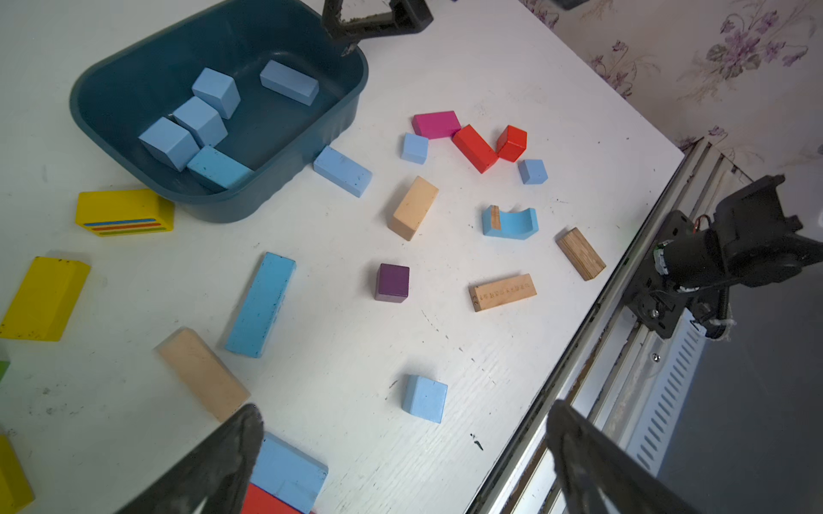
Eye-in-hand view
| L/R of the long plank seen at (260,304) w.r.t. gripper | left |
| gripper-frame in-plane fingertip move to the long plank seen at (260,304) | left: 13.1 centimeters, down: 6.9 centimeters |
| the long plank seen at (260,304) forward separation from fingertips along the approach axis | 15.1 centimeters |
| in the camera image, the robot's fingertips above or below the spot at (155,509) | above |
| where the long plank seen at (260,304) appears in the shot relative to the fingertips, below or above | above |
